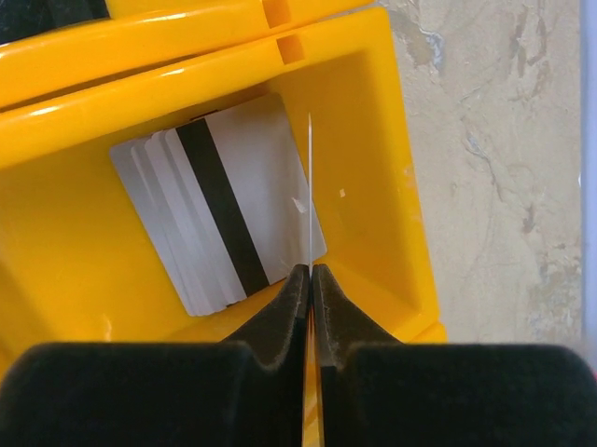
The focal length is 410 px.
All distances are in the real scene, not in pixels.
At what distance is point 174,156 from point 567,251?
0.342 meters

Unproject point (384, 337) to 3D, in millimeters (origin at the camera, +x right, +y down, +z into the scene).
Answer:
(18, 23, 81)

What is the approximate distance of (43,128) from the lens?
8.4 centimetres

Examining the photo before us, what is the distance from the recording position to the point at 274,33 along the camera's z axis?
4.01 inches

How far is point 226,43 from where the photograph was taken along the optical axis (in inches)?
3.83

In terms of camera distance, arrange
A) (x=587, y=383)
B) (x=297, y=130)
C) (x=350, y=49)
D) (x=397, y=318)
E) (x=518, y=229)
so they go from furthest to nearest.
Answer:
(x=518, y=229)
(x=297, y=130)
(x=397, y=318)
(x=350, y=49)
(x=587, y=383)

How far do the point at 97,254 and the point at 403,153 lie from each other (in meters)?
0.127

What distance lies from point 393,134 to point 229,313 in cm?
11.6

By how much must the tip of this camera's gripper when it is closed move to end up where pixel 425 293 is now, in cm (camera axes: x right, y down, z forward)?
(4.5, 0.9, 0.5)

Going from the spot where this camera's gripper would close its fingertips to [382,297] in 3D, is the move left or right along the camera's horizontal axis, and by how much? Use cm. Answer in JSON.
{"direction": "right", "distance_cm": 3.1}

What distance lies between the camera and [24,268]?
15.7 centimetres

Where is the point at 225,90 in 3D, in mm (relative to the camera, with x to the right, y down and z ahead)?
(-18, -32, 99)

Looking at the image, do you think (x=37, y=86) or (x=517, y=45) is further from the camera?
(x=517, y=45)

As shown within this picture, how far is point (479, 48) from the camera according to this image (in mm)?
242

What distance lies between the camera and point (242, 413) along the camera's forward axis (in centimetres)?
3.6

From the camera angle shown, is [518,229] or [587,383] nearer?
[587,383]

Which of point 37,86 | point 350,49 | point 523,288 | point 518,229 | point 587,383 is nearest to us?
point 587,383

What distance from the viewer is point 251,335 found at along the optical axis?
0.082 m

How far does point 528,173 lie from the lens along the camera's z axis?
29.2cm

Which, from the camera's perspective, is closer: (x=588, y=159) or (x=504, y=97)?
(x=504, y=97)

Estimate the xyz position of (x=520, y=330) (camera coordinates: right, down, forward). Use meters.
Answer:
(0.192, 0.092, 0.340)

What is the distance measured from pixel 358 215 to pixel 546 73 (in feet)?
0.696

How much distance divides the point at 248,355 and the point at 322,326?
0.172ft

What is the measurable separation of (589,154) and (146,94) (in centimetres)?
36.8

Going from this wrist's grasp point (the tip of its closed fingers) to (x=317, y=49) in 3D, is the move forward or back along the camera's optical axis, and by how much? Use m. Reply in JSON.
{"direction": "back", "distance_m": 0.042}

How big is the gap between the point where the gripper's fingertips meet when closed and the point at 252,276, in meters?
0.054

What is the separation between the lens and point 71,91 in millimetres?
87
